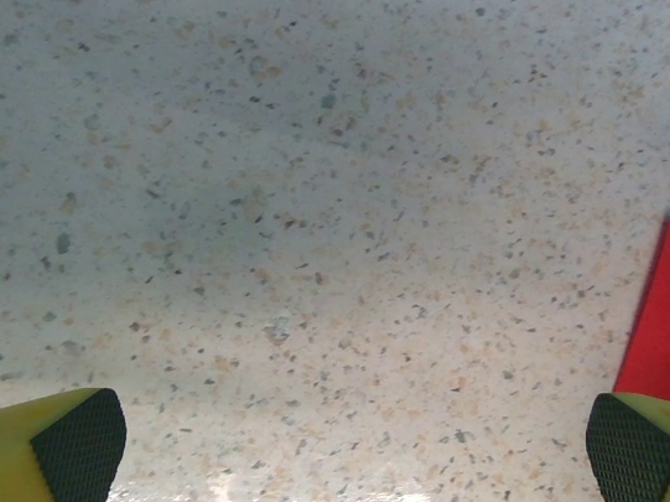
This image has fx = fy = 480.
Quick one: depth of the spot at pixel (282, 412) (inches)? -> 5.8
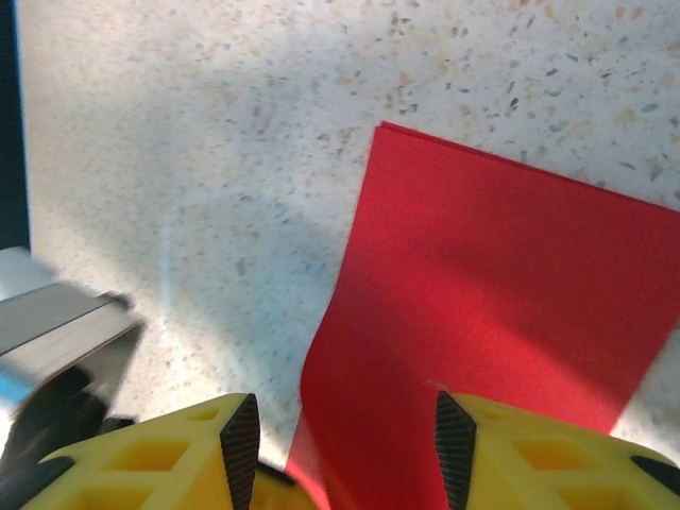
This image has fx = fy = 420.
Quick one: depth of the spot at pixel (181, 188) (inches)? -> 9.2
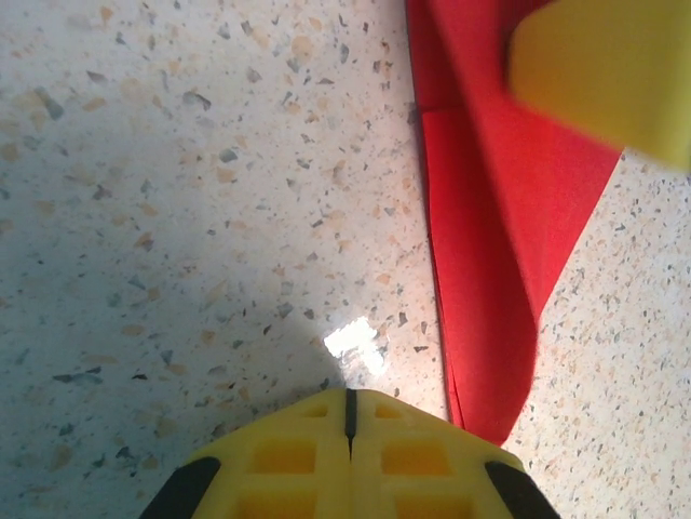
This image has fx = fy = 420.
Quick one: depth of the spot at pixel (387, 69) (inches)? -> 3.5
